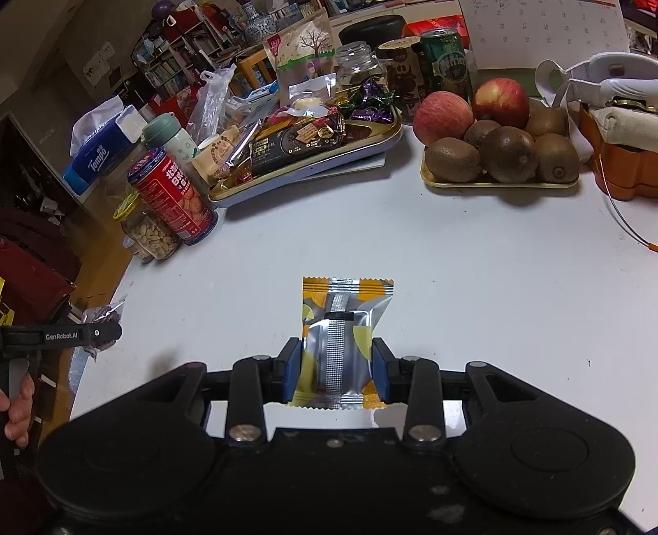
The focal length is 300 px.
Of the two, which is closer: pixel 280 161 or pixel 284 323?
pixel 284 323

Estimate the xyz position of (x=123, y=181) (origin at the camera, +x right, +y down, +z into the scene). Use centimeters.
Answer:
(-37.9, -15.7, 43.5)

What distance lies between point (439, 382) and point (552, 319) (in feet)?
0.622

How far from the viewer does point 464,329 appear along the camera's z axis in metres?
0.229

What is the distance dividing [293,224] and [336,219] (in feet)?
0.199

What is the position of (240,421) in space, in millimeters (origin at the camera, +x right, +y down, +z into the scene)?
(-21, 33, 59)

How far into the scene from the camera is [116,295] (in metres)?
0.499

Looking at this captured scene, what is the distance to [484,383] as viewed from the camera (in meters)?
0.076

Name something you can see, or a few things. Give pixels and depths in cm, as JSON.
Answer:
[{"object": "fruit plate", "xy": [502, 183], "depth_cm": 28.2}, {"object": "snack tray", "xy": [354, 150], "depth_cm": 36.2}]

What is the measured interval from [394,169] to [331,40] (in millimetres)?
361

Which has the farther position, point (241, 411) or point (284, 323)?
point (284, 323)

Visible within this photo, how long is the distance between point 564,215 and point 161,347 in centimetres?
50.5

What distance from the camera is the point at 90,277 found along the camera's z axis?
147.8cm

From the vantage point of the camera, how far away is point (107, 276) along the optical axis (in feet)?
4.398

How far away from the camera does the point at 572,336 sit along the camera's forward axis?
0.185 meters

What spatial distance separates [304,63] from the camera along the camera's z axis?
1.706 ft

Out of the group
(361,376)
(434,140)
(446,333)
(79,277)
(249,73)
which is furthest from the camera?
(79,277)

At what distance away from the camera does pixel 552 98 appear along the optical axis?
0.279m
